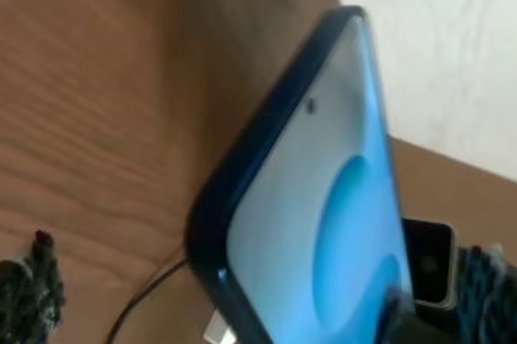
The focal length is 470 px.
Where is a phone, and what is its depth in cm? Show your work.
Pixel: (429, 234)
Edge pixels: (430, 221), (430, 305)
Span in pixels = 305 - 221 = 84 px
True span ≈ 4.1 cm
Distance from the camera = focal length × true span / span in pixels = 470 × 4.1 / 84 = 22.9 cm
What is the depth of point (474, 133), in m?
0.754
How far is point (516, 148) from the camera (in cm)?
73.7
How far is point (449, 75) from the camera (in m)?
0.598
